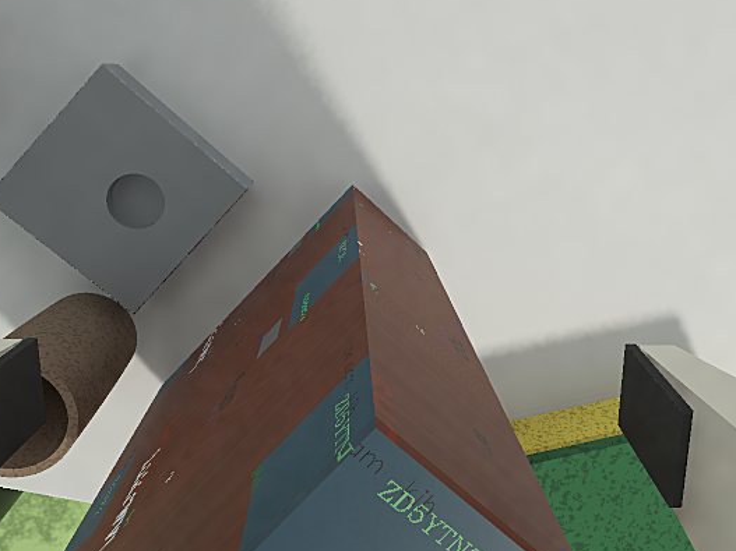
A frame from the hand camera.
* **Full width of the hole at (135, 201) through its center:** 20 millimetres
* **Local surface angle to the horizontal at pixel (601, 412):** 90°
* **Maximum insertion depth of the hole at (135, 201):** 6 millimetres
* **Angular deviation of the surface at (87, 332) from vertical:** 1°
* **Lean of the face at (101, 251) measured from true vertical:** 90°
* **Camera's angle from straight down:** 16°
